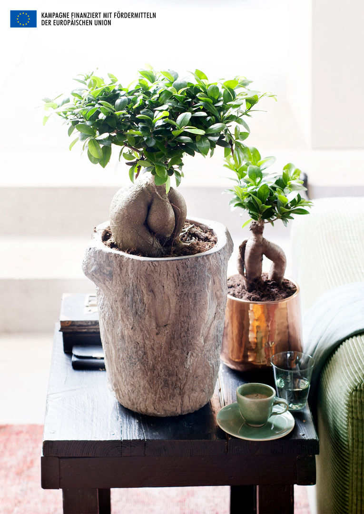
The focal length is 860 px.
What is the length of the green saucer near (253, 433) at its widest or tallest, whichever is longer? Tell me briefly. Answer: I'd guess 0.12 m.
What would a ruler say the drinking glass near (292, 377) is, lengthwise? Tell me briefly. Answer: About 0.10 m.
What does the stone planter near (161, 322) measure across? Tell me briefly. Answer: I'd say 0.24 m.
